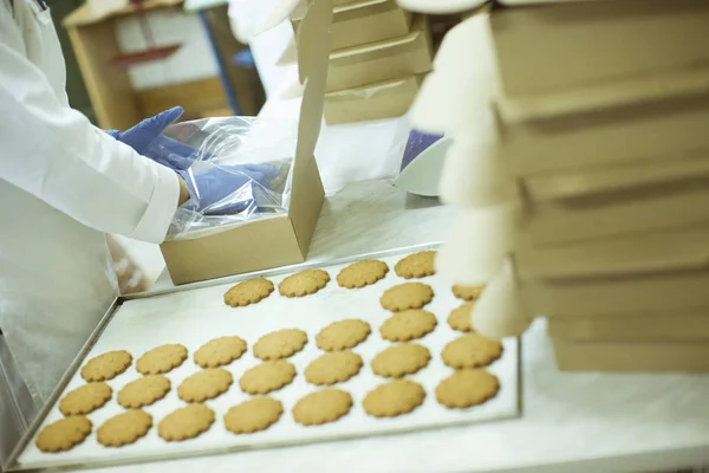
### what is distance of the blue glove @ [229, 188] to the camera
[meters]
1.77

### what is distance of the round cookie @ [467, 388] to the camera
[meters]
1.38

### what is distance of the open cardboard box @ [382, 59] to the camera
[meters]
2.18

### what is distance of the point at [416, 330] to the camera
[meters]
1.49

